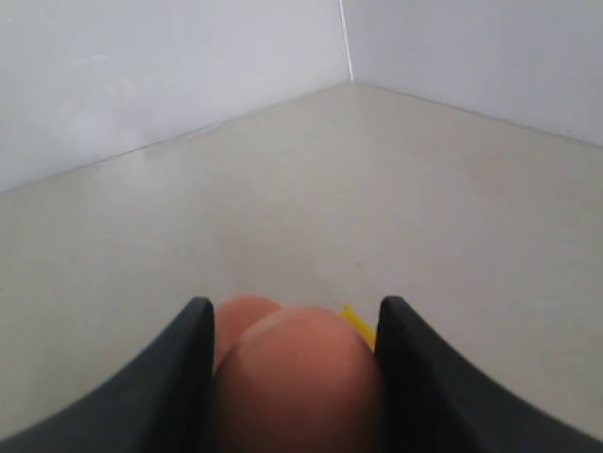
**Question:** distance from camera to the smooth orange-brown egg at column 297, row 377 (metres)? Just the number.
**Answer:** 0.086

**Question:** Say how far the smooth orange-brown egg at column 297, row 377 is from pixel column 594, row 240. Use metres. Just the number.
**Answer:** 0.270

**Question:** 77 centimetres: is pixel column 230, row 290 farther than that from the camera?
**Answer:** No.

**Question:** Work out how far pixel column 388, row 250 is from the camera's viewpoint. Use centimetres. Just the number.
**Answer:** 32.0

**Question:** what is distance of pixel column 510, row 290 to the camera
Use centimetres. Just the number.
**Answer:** 26.4

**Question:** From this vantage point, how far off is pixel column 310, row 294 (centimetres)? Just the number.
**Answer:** 29.6

